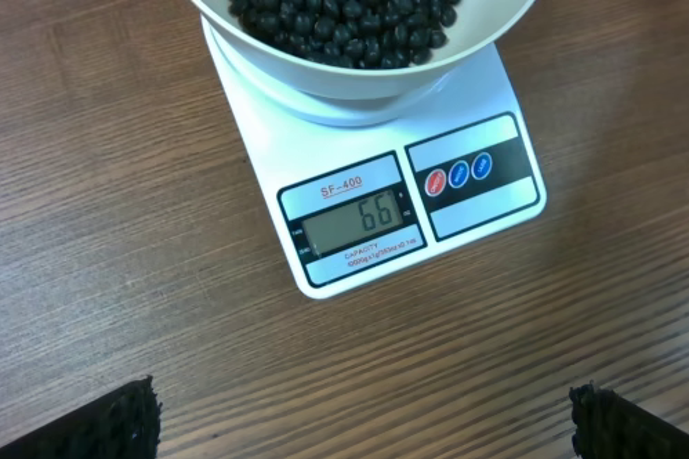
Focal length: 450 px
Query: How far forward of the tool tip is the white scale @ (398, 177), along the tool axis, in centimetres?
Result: The white scale @ (398, 177) is 16.4 centimetres ahead.
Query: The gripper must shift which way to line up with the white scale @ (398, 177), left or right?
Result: Right, no doubt.
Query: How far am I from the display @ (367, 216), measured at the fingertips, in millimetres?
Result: I'd put it at 155 millimetres.
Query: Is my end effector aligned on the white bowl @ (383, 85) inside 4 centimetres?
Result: no
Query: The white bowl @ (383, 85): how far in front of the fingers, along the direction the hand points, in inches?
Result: Close to 4.4 inches.
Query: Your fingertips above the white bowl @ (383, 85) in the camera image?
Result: No.
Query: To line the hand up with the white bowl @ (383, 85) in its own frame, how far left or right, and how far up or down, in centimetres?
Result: Move 0.3 centimetres to the right and 5.3 centimetres up.
